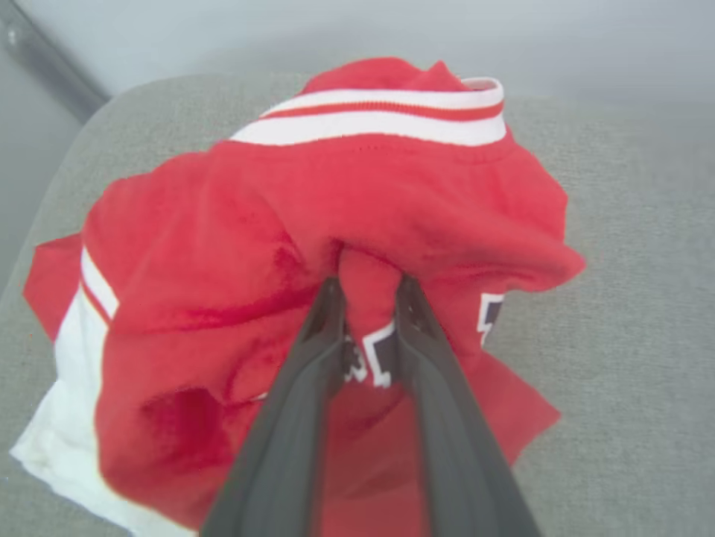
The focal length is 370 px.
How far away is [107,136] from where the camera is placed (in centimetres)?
27.7

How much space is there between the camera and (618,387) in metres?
0.179

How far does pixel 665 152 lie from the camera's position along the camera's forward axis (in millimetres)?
239

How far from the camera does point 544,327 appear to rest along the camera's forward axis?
192 mm

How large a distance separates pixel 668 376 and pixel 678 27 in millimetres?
375

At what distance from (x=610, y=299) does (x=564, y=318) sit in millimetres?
32

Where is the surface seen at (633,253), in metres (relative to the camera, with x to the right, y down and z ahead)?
(0.169, -0.009, 0.206)

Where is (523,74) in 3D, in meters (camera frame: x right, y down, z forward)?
(0.198, -0.231, 0.408)

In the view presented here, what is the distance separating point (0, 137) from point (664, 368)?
2.096 ft

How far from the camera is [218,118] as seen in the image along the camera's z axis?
0.876 ft

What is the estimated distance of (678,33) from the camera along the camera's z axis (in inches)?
12.87

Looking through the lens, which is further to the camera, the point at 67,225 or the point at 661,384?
the point at 67,225

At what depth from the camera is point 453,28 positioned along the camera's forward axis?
1.237ft

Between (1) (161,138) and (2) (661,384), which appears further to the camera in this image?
(1) (161,138)

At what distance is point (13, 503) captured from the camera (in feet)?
0.629

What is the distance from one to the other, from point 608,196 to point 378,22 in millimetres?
311

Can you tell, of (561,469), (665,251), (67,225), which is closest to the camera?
(561,469)
